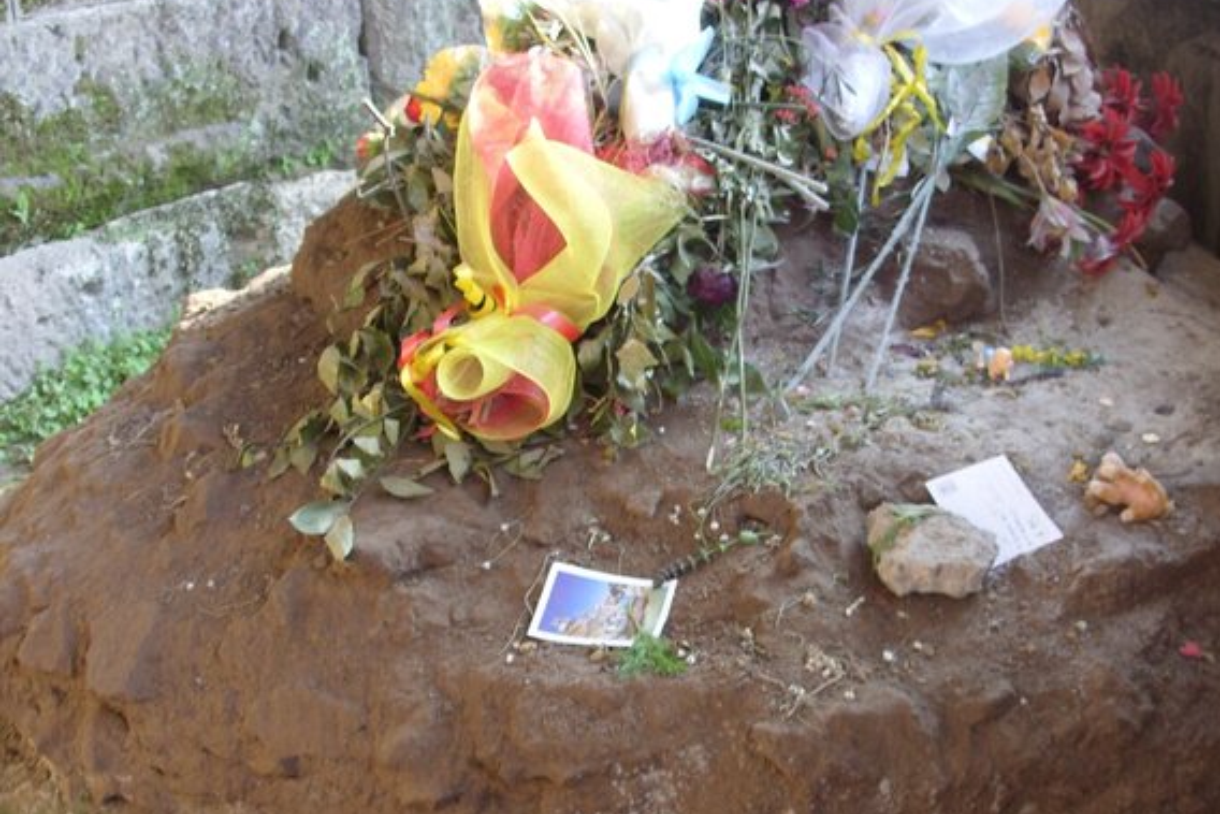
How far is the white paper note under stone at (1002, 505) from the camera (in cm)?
272.5
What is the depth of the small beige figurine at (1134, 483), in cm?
273.2
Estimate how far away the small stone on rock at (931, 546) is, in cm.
260.4
